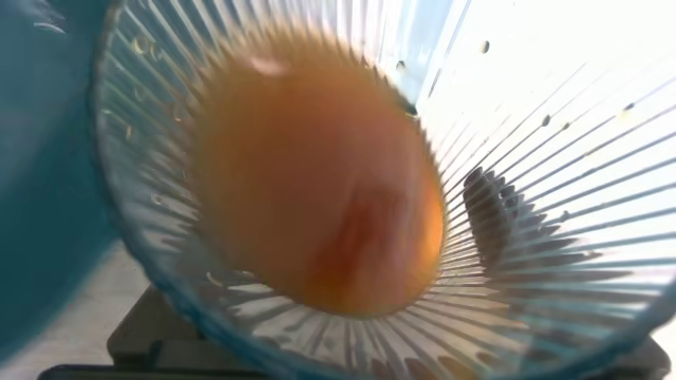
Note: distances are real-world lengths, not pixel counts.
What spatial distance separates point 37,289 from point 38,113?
0.292 ft

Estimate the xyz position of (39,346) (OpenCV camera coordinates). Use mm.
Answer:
(-158, 82, 182)

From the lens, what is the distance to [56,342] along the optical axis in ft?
0.613

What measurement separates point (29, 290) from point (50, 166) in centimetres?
6.3

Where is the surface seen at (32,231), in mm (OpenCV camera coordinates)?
(-151, 19, 169)

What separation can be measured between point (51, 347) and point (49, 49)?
15.9cm

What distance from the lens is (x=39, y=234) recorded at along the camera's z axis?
0.561 feet

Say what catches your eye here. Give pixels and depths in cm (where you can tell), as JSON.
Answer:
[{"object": "reddish-brown liquid", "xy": [316, 190]}, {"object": "translucent ribbed cup", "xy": [507, 243]}, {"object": "teal dish", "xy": [42, 158], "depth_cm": 17.2}]

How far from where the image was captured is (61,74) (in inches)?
7.02

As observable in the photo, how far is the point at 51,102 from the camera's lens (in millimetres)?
175

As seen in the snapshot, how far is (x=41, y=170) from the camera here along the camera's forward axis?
172 mm

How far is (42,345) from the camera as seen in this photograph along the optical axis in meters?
0.183

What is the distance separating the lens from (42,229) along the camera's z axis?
0.172 meters

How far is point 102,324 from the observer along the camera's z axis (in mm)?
204
